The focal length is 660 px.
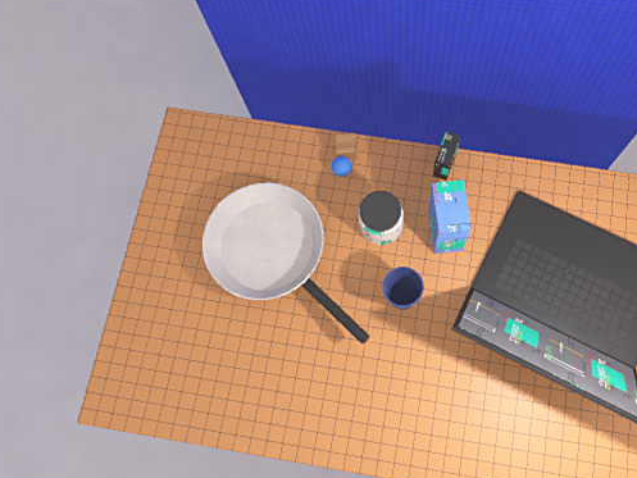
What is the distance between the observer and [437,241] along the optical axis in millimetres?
1214

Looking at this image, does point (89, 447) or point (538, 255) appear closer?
point (538, 255)

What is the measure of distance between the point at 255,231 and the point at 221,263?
0.309 ft

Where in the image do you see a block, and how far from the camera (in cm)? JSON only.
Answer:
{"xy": [345, 145], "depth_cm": 134.6}

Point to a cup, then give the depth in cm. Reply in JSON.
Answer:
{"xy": [403, 287], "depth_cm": 129.0}

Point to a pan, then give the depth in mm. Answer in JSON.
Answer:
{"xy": [268, 246], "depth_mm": 1346}

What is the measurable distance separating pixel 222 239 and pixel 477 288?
52.4 cm

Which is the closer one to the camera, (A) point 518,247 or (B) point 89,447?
(A) point 518,247

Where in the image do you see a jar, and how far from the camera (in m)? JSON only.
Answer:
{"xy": [381, 217], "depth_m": 1.235}

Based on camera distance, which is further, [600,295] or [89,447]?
[89,447]

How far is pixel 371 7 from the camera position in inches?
55.88

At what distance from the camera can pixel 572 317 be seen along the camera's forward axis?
1.23 m

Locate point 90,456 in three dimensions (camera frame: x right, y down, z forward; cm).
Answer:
(-66.8, 64.1, 201.8)

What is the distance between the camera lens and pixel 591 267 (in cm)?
124.9

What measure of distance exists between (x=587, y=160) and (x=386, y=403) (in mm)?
1115

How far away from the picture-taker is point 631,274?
48.63 inches

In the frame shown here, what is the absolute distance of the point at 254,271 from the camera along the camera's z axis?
4.381ft

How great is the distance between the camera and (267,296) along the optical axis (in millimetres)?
1284

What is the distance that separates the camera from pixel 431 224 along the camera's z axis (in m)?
1.29

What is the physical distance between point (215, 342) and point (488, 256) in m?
0.56

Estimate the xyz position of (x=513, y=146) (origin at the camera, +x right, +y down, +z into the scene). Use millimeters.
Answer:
(589, -280, 1937)
